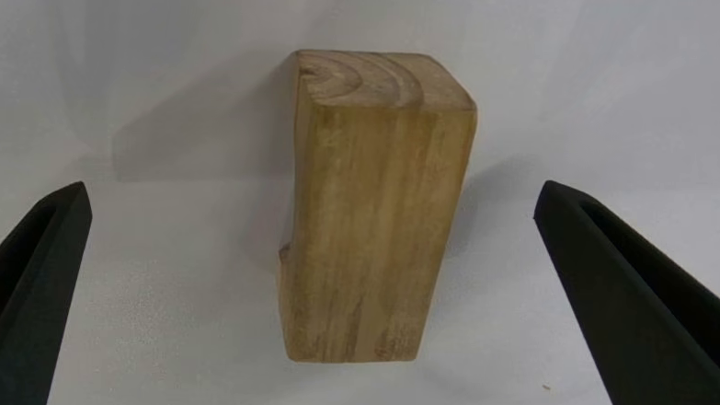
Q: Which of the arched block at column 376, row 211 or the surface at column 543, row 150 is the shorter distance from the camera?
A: The arched block at column 376, row 211
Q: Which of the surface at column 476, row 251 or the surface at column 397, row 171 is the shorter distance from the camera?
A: The surface at column 397, row 171
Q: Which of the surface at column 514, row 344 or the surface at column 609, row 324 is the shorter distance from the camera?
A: The surface at column 609, row 324
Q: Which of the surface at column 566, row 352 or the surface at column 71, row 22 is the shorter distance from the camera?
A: The surface at column 71, row 22
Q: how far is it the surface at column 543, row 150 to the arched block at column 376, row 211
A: Approx. 5.7 cm
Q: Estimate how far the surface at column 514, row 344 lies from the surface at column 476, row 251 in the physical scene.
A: Approx. 3.9 cm
